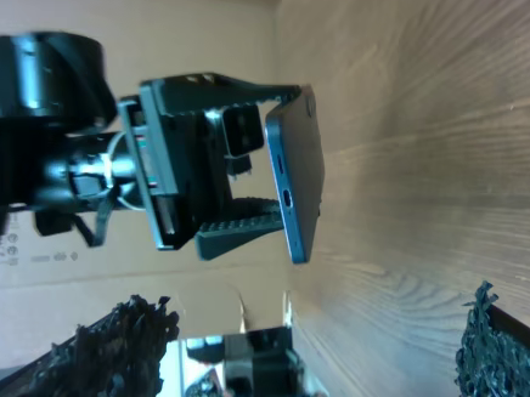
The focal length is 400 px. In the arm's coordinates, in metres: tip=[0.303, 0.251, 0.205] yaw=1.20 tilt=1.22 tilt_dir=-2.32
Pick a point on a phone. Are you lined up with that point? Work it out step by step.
Phone: pixel (287, 152)
Where the gripper would land if lowered vertically: right of the picture
Offset right in the picture ≈ -0.081 m
Offset up in the picture ≈ 0.039 m
Picture right, in the arm's axes = (cos(yaw), sin(yaw)) = (cos(1.20), sin(1.20)) = (0.362, 0.932)
Picture up, in the arm's axes = (-sin(yaw), cos(yaw)) = (-0.932, 0.362)
Move = offset right × picture right + offset up × picture up = -0.081 × (0.362, 0.932) + 0.039 × (-0.932, 0.362) = (-0.066, -0.061) m
Goal = tip + move = (0.303, 0.251) + (-0.066, -0.061) = (0.237, 0.190) m
Length of the move = √((-0.066)² + (-0.061)²) = 0.090 m
Lined up (within 0.02 m)? 0.090 ≥ 0.02, so no
